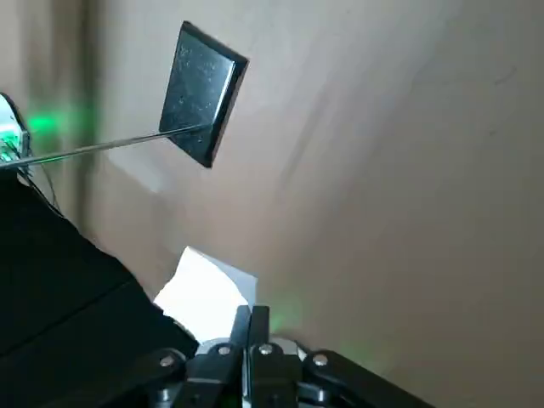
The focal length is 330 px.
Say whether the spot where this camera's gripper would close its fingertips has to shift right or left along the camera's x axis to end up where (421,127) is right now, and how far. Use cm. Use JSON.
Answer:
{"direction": "right", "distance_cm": 19.3}

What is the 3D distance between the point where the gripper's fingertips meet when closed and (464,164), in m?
0.357

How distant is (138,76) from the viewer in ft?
2.070

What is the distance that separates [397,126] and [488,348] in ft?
1.113

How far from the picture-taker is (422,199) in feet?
1.433

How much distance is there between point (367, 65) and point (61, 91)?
72.9 cm

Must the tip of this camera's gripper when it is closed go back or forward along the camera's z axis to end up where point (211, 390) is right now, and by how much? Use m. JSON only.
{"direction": "back", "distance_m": 0.074}

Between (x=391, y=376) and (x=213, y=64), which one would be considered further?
(x=391, y=376)

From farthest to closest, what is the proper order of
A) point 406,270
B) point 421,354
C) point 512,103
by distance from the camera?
point 421,354 > point 406,270 > point 512,103

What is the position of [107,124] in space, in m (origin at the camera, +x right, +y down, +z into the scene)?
(-0.370, -0.181, 0.731)

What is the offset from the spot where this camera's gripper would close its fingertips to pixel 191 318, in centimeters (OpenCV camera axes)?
(-3.4, 0.5, 1.7)

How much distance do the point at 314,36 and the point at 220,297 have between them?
39.0 cm

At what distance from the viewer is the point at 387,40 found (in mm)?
393

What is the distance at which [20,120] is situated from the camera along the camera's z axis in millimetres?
933

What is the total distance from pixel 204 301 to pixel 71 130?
82.7cm

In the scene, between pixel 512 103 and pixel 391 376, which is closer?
pixel 512 103

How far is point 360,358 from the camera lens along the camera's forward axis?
592mm

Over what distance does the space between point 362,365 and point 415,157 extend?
0.393m

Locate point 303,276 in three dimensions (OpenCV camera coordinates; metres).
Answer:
(0.055, 0.128, 0.592)

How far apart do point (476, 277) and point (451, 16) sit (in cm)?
32.2

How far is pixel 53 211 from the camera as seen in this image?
1003mm

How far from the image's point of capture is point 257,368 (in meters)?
0.097

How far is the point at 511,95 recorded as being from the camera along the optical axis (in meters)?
0.351

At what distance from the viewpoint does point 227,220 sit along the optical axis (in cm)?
64.3

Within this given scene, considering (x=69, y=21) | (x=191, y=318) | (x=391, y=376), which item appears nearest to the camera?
(x=191, y=318)

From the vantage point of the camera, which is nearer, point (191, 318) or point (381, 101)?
point (191, 318)

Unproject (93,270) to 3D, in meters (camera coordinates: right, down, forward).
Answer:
(-0.508, 0.184, 0.923)
